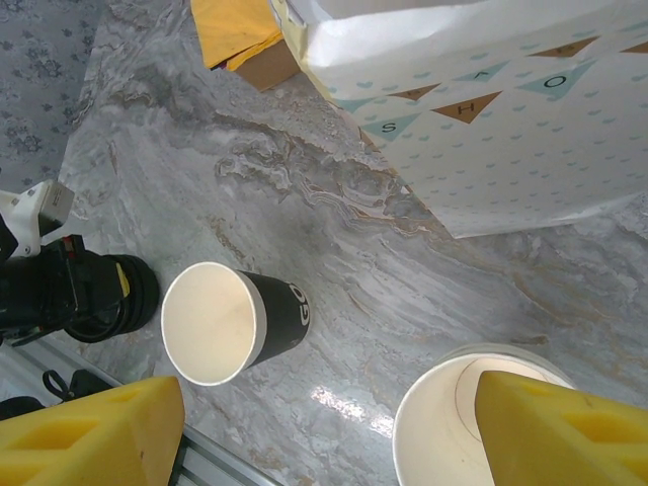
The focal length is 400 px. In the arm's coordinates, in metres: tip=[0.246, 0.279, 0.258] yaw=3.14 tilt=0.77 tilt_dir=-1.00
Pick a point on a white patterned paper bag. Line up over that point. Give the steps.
White patterned paper bag: at (486, 111)
Going straight down, the gripper lands at: (473, 336)
Offset right in the picture ≈ 0.038 m
Offset up in the picture ≈ 0.074 m
Picture right, in the arm's axes = (cos(yaw), sin(yaw)) = (cos(3.14), sin(3.14)) = (-1.000, 0.002)
Picture up, in the arm's axes = (-sin(yaw), cos(yaw)) = (-0.002, -1.000)
Move = offset right · picture right + offset up · picture up = 0.038 · (-1.000, 0.002) + 0.074 · (-0.002, -1.000) = (-0.038, -0.074) m
Target = tip + move = (0.246, 0.279) + (-0.038, -0.074) = (0.208, 0.205) m
Length of the move = √((-0.038)² + (-0.074)²) = 0.083 m
Lined up before the move (within 0.02 m)? 0.083 ≥ 0.02, so no
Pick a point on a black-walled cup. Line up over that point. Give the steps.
Black-walled cup: at (228, 323)
Going straight down, the gripper lands at: (473, 336)
Offset right in the picture ≈ -0.200 m
Offset up in the picture ≈ 0.014 m
Picture right, in the arm's axes = (cos(yaw), sin(yaw)) = (cos(3.14), sin(3.14)) = (-1.000, 0.002)
Picture up, in the arm's axes = (-sin(yaw), cos(yaw)) = (-0.002, -1.000)
Move = offset right · picture right + offset up · picture up = -0.200 · (-1.000, 0.002) + 0.014 · (-0.002, -1.000) = (0.200, -0.014) m
Target = tip + move = (0.246, 0.279) + (0.200, -0.014) = (0.446, 0.265) m
Length of the move = √(0.200² + (-0.014)²) = 0.200 m
Lined up before the move (within 0.02 m)? 0.200 ≥ 0.02, so no
